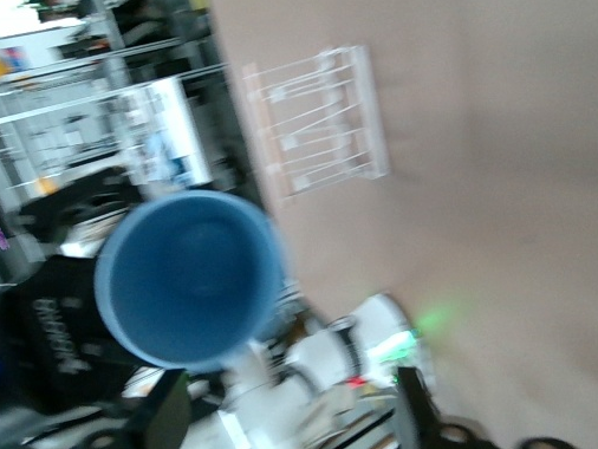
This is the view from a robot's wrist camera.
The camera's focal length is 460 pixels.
Input: Of the two, pixel (476, 251) and pixel (535, 156), which is closest to the camera?
Output: Checking pixel (476, 251) against pixel (535, 156), the one with less depth is pixel (535, 156).
Input: Of the two, pixel (397, 422) and pixel (397, 111), which is closest to the camera?
Output: Checking pixel (397, 422) against pixel (397, 111), the one with less depth is pixel (397, 422).
Input: Of the two, pixel (325, 350) and pixel (525, 353), which is closest to the camera?
Output: Checking pixel (325, 350) against pixel (525, 353), the one with less depth is pixel (525, 353).
Input: I want to know how far pixel (332, 357) is from the camera.
Output: Pixel (332, 357) sits 0.900 m from the camera.
Input: Let me check the distance from pixel (397, 111) to pixel (525, 353).
Output: The straight-line distance between pixel (397, 111) and pixel (525, 353) is 0.406 m.
